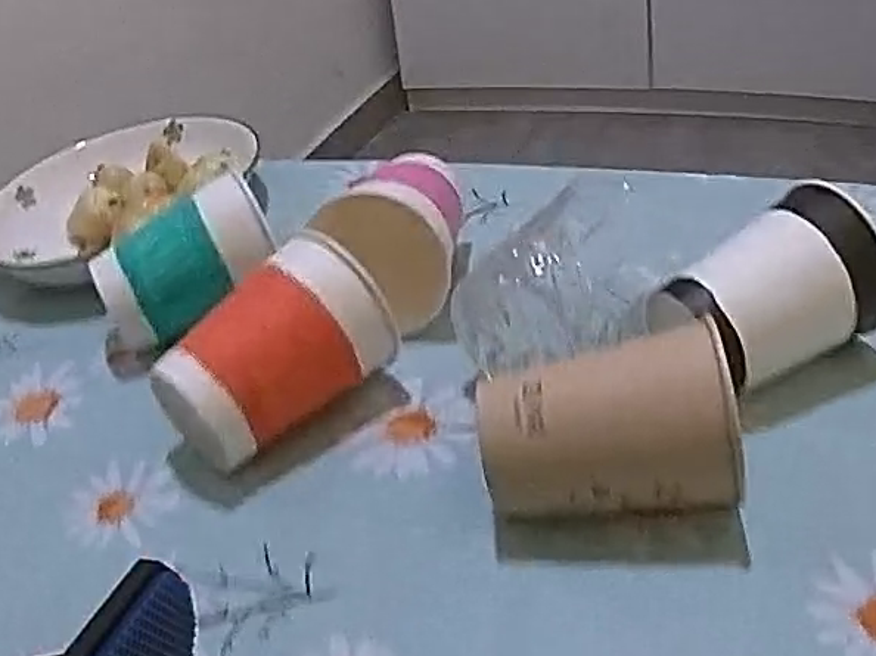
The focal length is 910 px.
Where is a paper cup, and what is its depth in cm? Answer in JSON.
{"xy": [630, 426], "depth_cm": 30.1}
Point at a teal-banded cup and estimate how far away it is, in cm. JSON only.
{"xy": [180, 260], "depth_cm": 42.2}
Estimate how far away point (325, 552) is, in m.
0.33
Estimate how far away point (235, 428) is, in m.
0.34
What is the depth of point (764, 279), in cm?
35.9
